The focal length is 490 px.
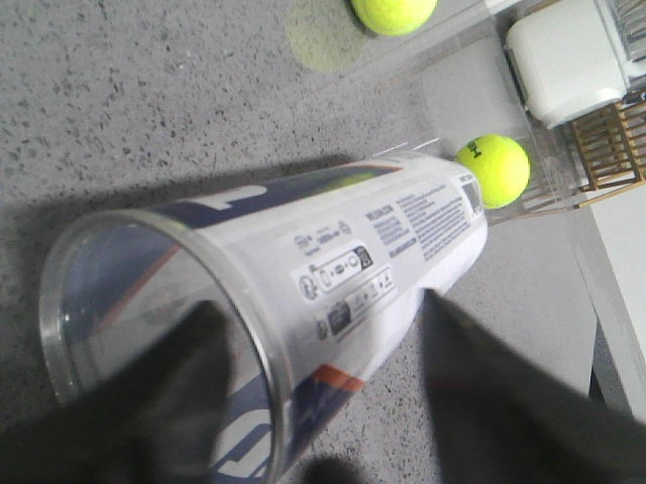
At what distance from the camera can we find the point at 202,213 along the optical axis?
0.11 metres

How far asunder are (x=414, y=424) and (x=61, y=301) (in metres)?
0.21

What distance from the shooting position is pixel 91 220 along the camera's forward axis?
11.8 centimetres

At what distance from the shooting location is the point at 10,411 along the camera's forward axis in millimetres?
120

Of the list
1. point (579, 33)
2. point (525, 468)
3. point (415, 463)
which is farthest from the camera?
point (579, 33)

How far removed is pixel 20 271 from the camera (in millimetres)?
132

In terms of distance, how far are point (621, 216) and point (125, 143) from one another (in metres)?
1.32

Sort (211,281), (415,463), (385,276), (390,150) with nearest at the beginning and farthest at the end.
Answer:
(385,276) → (211,281) → (415,463) → (390,150)

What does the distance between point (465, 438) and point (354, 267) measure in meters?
0.05

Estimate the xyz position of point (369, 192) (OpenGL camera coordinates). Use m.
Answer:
(0.015, 0.009, -0.166)

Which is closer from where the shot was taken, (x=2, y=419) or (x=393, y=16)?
(x=2, y=419)

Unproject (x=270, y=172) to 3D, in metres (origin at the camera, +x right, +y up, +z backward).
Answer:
(-0.025, 0.022, -0.231)

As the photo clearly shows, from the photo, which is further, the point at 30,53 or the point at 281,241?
the point at 30,53

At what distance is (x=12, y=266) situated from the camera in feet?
0.43

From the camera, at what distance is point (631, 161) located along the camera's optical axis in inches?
43.35

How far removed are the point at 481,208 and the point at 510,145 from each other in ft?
0.68

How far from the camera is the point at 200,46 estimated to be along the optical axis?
216 mm

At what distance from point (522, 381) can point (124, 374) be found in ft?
0.22

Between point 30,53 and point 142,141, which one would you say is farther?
point 142,141

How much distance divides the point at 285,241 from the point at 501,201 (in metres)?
0.36

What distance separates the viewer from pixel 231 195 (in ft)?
0.43

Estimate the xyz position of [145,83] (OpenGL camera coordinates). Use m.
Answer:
(-0.066, 0.051, -0.185)

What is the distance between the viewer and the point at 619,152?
3.732 ft
